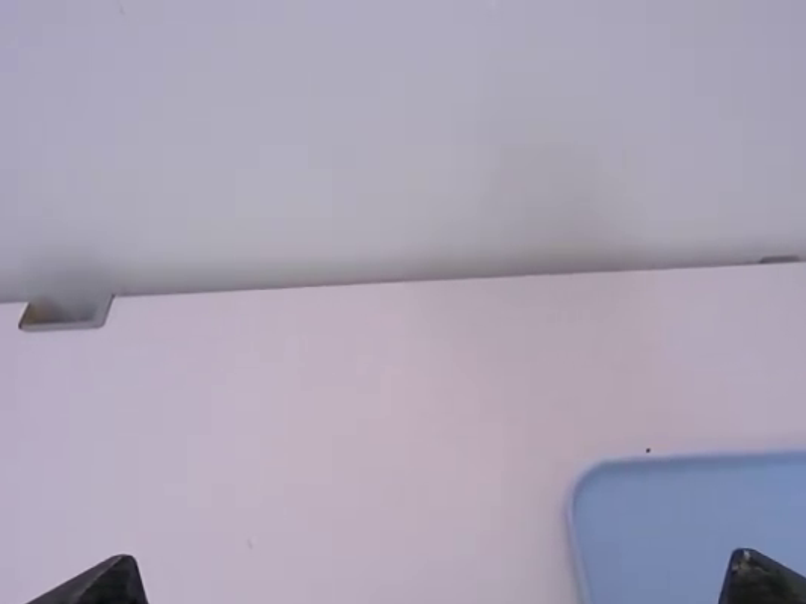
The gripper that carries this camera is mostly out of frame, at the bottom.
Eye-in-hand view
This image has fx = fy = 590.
Q1. L/R offset to the blue tray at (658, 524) from the tips (cm)? A rough figure will do.
A1. right by 13 centimeters

Q2. Would the hand remain short of the blue tray following a 36 centimeters forward move along its axis? Yes or no?
A2. no

